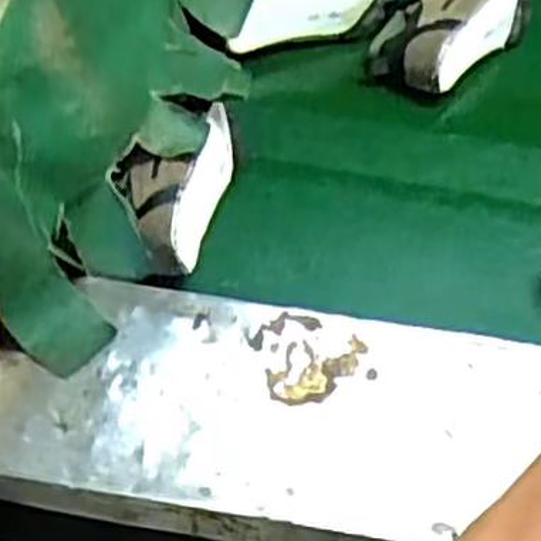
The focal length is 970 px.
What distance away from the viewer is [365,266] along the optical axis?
43.28 inches

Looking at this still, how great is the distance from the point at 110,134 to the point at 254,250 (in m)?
0.21

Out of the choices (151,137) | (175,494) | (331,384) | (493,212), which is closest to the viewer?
(175,494)

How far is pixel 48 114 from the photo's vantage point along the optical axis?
0.85 m

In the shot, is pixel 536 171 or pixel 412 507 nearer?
pixel 412 507

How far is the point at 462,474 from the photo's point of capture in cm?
85.2

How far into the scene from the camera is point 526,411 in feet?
2.93

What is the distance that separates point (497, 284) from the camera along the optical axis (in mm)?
1099

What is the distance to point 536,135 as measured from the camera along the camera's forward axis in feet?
3.98

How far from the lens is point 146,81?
3.393ft

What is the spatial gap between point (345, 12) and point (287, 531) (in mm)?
740

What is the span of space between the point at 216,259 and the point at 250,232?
6.1 cm

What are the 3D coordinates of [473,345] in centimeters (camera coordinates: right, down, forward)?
(19.3, 7.2, 92.4)

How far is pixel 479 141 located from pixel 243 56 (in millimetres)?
308

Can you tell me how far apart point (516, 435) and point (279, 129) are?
0.48 meters

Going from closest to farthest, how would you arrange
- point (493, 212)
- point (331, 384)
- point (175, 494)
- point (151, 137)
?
point (175, 494)
point (331, 384)
point (151, 137)
point (493, 212)

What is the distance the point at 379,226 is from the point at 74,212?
0.36 metres

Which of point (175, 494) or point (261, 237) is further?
point (261, 237)

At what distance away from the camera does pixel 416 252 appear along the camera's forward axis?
1.11m

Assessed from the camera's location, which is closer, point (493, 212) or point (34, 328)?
point (34, 328)

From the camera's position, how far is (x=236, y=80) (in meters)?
1.07

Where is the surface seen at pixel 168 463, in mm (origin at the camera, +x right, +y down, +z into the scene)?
(-88, 165, 822)

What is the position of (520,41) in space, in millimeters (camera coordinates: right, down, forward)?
(333, -303, 1332)
